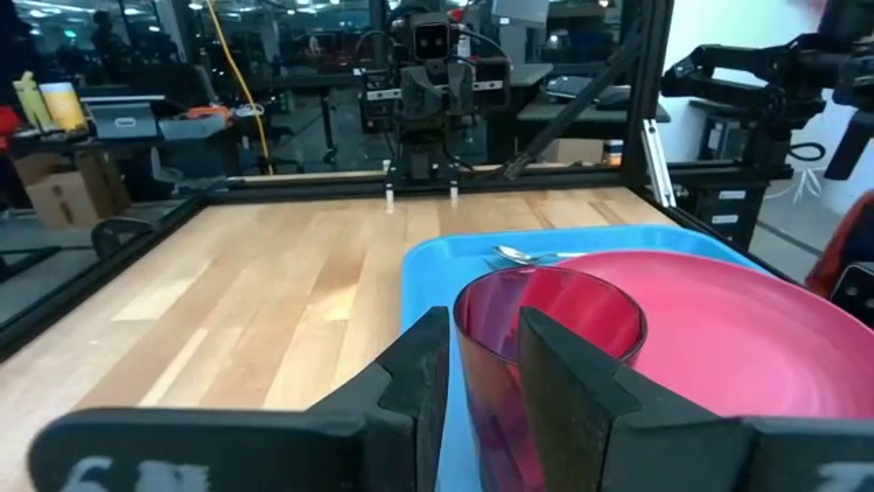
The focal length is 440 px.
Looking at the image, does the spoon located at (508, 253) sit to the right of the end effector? Yes.
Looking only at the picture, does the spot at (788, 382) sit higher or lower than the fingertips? Lower.
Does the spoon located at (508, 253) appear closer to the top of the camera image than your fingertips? Yes.
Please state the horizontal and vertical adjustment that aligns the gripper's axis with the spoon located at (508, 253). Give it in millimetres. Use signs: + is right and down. 67, 124
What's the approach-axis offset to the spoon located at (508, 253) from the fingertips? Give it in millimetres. 388
